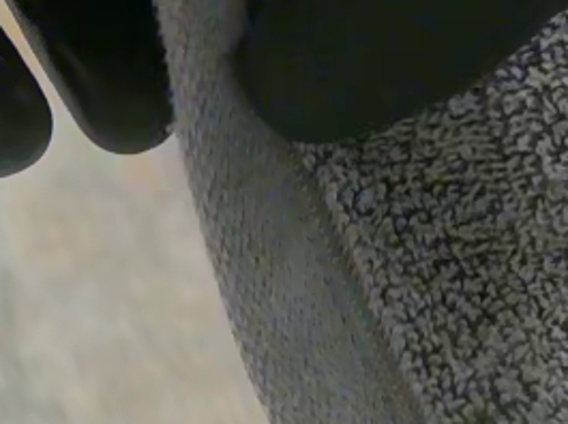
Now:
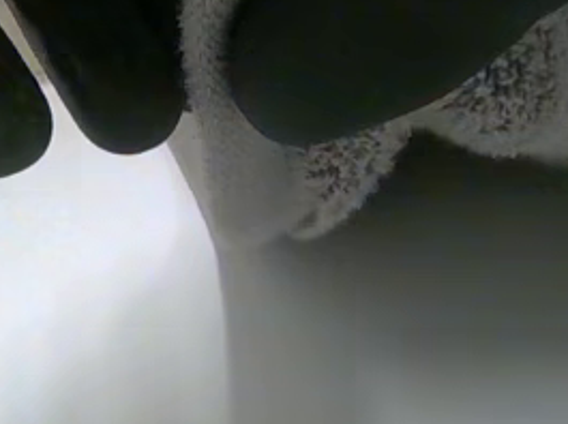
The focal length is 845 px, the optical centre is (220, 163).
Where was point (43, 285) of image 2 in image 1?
out of view
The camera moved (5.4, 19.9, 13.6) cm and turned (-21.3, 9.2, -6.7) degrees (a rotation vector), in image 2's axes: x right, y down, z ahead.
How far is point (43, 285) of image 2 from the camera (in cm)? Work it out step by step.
Same point in image 1: out of view, so can't triangulate
Depth by eye ≈ 38.1 cm
